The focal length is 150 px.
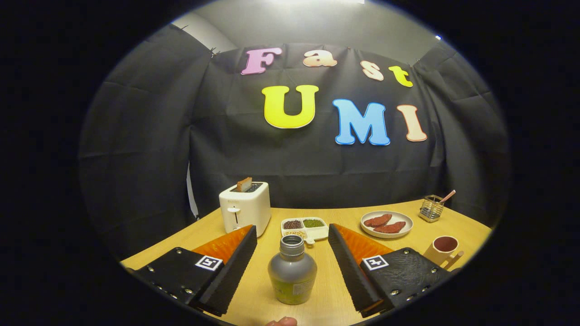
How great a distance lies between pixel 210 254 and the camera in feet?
0.25

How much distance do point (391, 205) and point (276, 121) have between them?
0.75m

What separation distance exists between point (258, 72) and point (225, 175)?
0.77m

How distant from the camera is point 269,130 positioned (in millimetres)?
728

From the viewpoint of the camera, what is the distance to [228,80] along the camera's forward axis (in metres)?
0.73

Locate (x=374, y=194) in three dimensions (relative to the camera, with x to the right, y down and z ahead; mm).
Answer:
(436, 159, 717)

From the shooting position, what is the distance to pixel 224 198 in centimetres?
34.4

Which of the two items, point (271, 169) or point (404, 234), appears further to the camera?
point (271, 169)

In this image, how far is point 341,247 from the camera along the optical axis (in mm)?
98

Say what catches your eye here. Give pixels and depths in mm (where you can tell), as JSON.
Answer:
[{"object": "wire holder", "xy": [432, 208]}, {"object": "wooden table", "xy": [190, 240], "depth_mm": 312}, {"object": "white toaster", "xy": [244, 209], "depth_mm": 349}, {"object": "pale cup", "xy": [444, 249]}, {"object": "small grey bottle", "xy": [292, 271]}]

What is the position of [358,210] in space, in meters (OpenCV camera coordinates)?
(0.271, 0.205, 0.573)

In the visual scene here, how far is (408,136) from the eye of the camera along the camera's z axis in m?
0.70

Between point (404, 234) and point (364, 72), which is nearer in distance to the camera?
point (404, 234)

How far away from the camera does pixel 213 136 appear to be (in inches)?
29.26

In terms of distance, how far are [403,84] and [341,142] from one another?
79.1 cm

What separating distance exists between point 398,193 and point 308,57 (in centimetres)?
115.4

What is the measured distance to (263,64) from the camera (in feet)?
2.40
